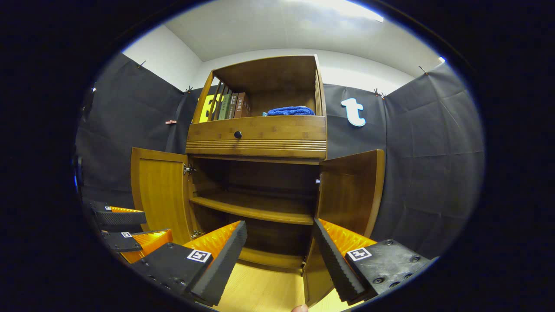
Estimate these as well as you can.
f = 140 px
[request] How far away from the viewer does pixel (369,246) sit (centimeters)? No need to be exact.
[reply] 6 cm
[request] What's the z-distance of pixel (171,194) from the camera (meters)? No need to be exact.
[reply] 0.40 m
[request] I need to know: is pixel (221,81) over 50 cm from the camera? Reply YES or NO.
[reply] YES
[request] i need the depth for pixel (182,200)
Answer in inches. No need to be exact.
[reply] 18 in
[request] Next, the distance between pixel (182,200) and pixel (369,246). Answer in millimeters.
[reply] 624 mm
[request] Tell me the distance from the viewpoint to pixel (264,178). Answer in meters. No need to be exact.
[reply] 0.80 m
